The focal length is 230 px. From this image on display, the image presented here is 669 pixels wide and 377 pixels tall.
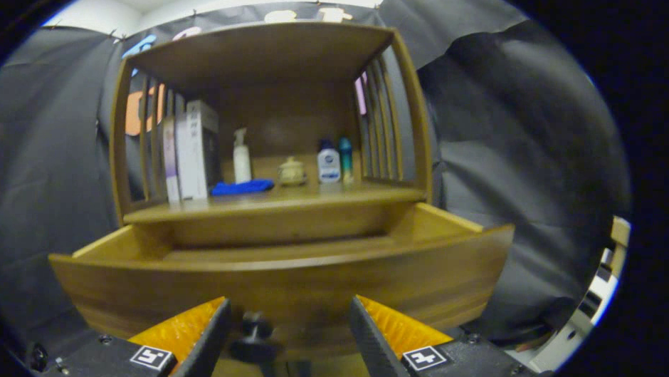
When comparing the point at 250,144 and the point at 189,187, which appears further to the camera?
the point at 250,144

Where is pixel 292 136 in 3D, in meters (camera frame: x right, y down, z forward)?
(-0.121, -0.180, 0.663)

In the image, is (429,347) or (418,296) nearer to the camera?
(429,347)

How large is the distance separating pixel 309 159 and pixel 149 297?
23.64 inches

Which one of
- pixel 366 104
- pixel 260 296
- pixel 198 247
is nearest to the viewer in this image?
pixel 260 296

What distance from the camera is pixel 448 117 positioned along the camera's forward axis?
2.992 feet

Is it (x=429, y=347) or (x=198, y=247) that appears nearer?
(x=429, y=347)

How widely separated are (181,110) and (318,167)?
0.476m

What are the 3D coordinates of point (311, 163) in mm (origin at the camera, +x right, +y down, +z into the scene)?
(-67, -86, 681)

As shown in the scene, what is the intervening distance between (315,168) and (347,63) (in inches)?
14.52

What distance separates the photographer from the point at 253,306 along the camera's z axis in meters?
0.133

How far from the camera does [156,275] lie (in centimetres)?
11.6

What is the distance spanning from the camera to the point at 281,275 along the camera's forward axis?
135 millimetres

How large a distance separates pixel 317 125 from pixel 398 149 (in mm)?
309

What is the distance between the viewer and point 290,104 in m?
0.652

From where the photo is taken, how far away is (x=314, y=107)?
66.8 cm

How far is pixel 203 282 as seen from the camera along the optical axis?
0.409 ft

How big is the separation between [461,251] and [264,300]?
0.161 meters

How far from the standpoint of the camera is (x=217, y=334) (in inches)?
3.42

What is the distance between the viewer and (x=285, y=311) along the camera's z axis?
0.454ft

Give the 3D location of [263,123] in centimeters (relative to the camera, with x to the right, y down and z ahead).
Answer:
(-20.4, -22.8, 64.2)

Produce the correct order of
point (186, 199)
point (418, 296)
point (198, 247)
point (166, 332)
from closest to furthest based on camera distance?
1. point (166, 332)
2. point (418, 296)
3. point (198, 247)
4. point (186, 199)

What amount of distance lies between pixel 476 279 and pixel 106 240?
463 mm
